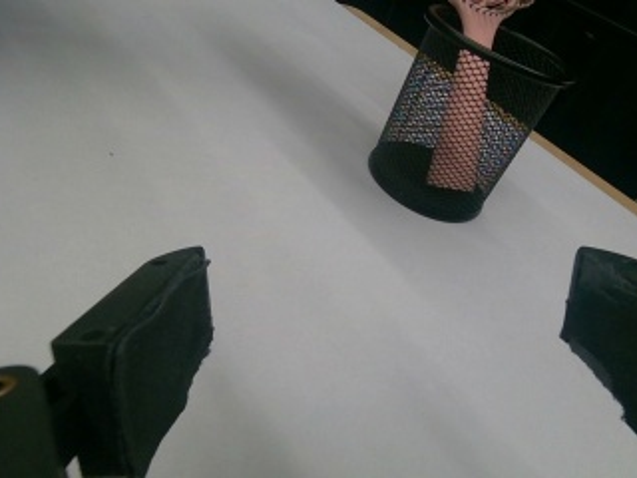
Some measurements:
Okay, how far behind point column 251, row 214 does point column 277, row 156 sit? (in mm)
45
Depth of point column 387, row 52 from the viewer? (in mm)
489
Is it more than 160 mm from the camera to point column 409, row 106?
Yes.
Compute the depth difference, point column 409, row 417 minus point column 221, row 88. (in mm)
-147
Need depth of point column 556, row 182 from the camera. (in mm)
367
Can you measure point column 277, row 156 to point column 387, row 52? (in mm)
298
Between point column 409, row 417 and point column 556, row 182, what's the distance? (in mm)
297
